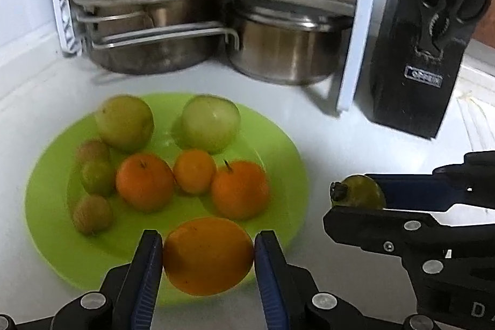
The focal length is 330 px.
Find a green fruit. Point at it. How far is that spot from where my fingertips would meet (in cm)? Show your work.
Where the fingertips would meet: pixel (207, 241), depth ≈ 13.1 cm
Green fruit: pixel (123, 119), depth ≈ 26.3 cm
Forward = object depth − fingertip depth = 26.3 − 13.1 = 13.2 cm
Right of the fingertips ≈ -6.9 cm
Down from the fingertips ≈ -6.5 cm
Distance = √(forward² + right² + down²) = √(13.2² + (-6.9)² + (-6.5)²) = 16.3 cm
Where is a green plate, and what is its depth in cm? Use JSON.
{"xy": [81, 259], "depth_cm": 19.4}
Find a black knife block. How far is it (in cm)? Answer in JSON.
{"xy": [413, 80], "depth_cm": 28.9}
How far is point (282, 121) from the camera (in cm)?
33.6
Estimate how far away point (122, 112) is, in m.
0.26
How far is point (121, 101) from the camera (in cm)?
26.8
